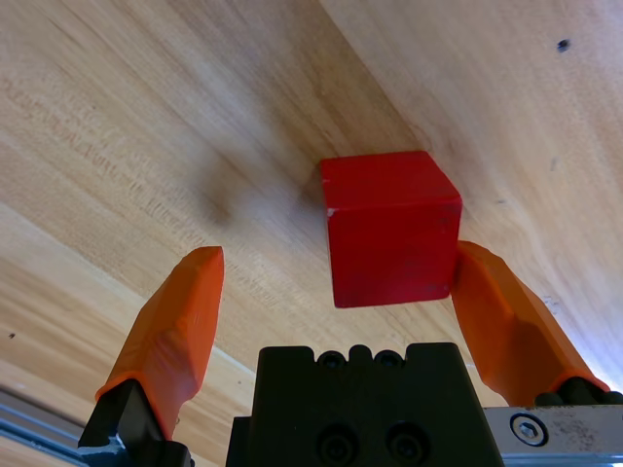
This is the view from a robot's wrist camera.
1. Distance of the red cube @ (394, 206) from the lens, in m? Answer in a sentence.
The camera is separated from the red cube @ (394, 206) by 0.10 metres.
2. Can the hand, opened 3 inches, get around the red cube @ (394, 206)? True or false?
True
